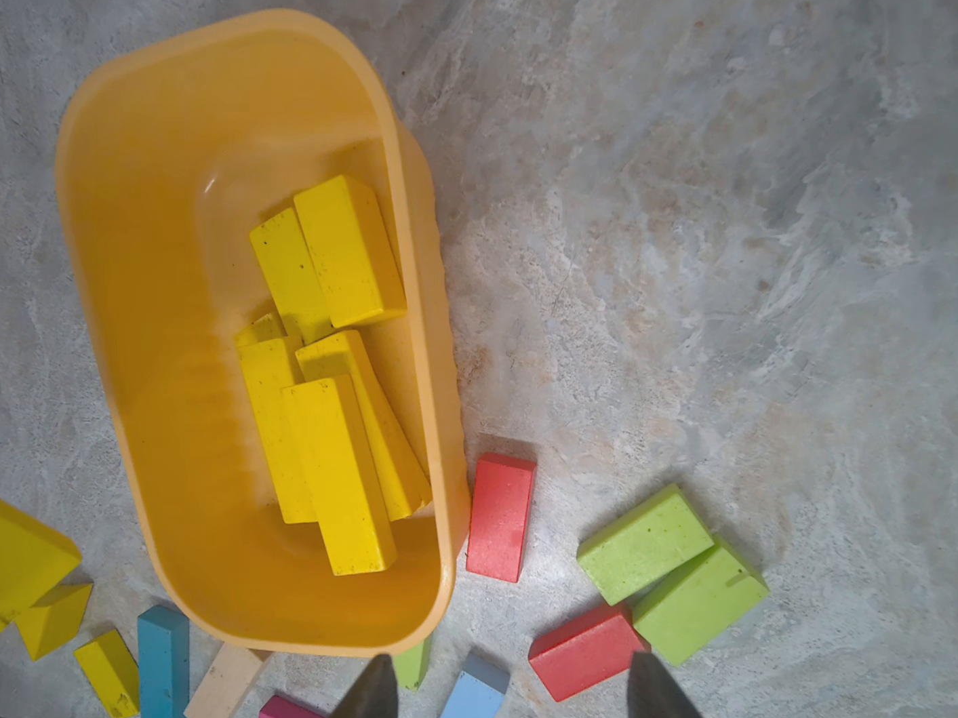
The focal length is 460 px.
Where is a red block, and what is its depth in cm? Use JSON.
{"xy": [583, 652], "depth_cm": 24.2}
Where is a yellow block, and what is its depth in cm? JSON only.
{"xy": [339, 211], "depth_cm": 20.5}
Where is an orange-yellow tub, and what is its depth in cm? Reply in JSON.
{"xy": [217, 121], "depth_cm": 21.6}
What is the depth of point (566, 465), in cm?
23.9
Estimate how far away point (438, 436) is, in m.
0.181
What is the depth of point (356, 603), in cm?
23.6
